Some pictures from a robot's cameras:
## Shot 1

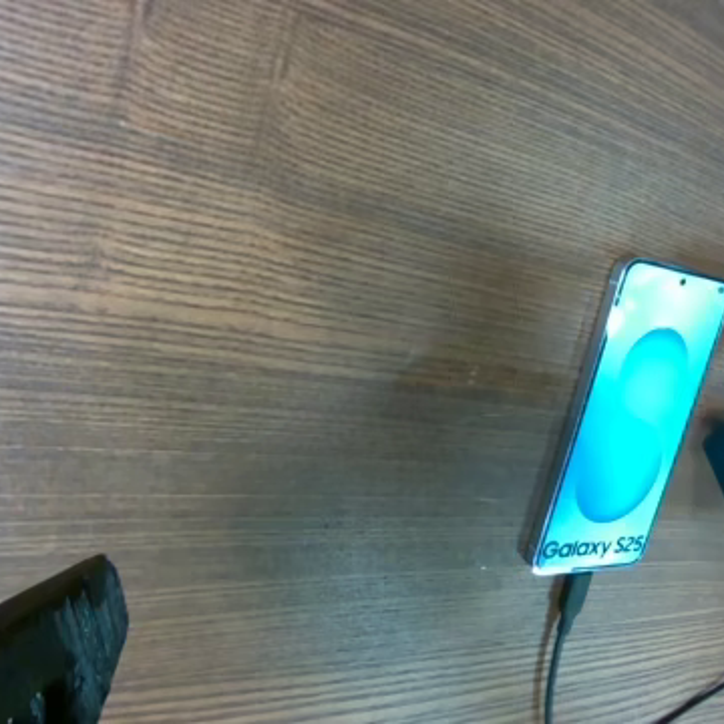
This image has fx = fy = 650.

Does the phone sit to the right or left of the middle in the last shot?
right
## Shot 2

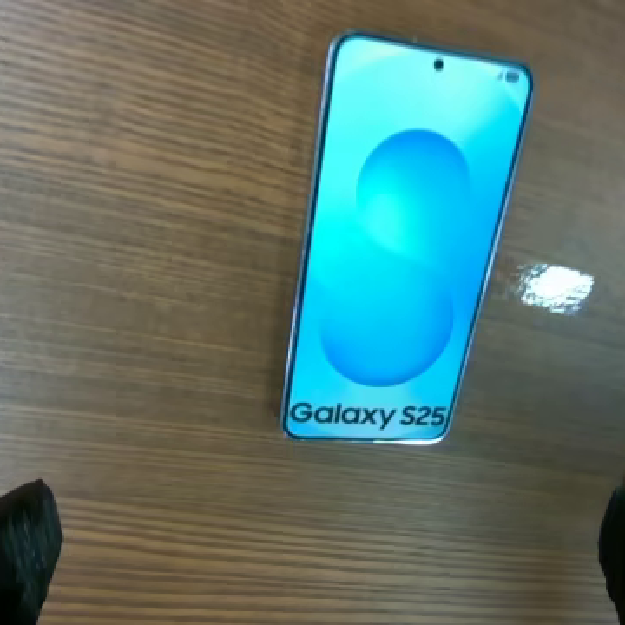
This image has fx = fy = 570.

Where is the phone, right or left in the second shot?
right
